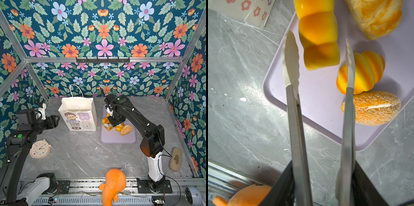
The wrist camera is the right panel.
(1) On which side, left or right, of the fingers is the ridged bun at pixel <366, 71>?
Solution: Right.
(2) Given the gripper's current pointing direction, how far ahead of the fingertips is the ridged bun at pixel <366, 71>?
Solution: 4.8 in.
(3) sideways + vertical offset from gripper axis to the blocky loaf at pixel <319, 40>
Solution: 0.1 in left, then 3.3 in up.
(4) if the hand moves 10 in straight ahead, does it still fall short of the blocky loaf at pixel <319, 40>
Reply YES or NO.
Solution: NO.
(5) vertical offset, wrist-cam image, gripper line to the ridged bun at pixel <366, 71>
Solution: 1.6 in up.
